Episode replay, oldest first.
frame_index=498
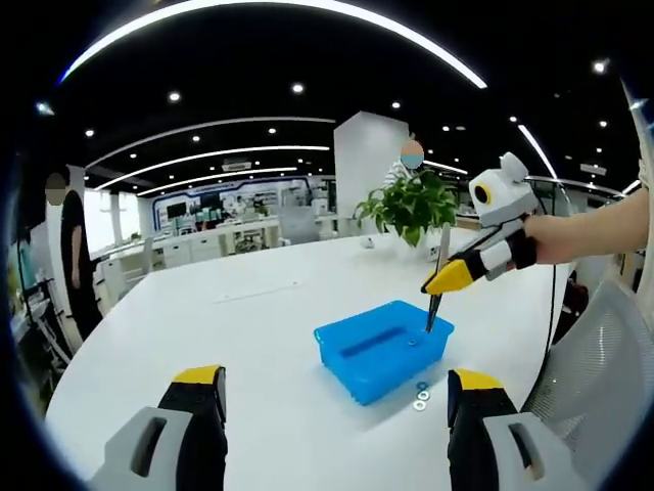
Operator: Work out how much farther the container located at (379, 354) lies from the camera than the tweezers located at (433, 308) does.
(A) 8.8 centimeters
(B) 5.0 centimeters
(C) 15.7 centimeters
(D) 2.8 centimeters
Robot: A
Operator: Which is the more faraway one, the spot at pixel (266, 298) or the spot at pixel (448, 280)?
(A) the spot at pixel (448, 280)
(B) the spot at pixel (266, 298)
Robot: B
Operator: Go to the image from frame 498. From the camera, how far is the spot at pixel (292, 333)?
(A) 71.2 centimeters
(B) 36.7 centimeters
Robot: B
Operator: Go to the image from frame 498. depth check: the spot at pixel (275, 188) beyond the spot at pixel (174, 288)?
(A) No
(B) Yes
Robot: B
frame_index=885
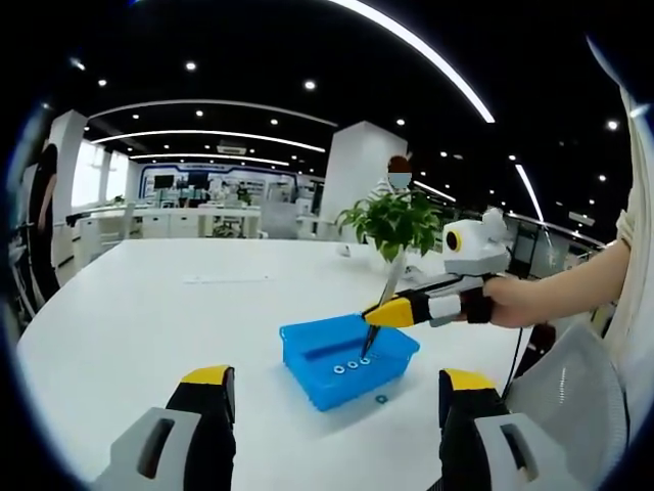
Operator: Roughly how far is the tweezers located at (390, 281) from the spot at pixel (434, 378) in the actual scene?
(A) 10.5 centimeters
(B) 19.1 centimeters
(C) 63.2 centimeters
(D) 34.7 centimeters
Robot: B
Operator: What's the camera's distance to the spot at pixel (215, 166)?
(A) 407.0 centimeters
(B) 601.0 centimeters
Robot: A
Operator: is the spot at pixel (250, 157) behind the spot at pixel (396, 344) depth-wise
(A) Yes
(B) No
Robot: A
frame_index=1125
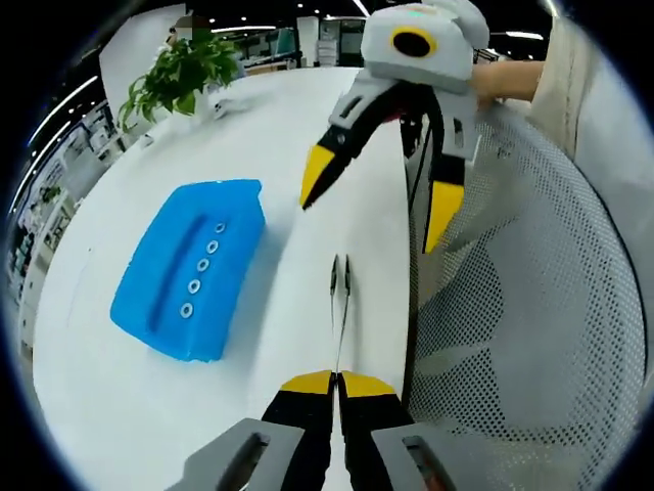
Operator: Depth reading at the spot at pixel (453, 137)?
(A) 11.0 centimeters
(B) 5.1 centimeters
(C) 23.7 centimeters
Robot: A
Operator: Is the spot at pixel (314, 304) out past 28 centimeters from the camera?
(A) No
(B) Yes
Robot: A
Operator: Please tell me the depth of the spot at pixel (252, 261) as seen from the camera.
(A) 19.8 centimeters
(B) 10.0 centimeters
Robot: A
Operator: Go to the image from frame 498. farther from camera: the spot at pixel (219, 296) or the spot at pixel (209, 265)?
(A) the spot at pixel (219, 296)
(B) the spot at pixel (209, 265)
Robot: B
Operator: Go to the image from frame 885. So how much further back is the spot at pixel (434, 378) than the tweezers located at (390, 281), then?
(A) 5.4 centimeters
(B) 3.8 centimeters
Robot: A
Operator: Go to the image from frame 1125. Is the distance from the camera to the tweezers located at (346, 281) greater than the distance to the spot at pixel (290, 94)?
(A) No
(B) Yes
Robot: A
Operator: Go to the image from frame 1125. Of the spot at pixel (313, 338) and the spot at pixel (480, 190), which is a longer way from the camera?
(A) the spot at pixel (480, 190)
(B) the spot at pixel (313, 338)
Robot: A
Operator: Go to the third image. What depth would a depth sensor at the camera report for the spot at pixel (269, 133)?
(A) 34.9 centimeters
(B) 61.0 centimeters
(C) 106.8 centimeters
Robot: A
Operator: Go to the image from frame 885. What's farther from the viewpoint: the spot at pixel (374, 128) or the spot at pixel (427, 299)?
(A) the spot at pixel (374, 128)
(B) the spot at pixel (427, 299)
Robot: A
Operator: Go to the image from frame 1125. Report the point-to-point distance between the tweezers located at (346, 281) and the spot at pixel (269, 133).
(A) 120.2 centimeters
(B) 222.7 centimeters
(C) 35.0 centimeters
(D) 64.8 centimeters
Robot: C
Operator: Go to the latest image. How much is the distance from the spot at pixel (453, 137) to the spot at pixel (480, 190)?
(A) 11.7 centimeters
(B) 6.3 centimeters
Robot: A
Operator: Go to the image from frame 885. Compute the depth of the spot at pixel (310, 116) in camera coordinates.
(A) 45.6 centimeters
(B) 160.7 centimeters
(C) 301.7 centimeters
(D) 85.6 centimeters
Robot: C
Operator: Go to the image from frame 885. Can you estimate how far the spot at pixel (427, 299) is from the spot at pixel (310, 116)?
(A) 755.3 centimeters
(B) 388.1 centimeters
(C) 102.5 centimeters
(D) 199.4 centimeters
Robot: B
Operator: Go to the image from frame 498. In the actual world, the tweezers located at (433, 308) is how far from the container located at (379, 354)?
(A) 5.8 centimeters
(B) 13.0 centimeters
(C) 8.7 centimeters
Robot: B
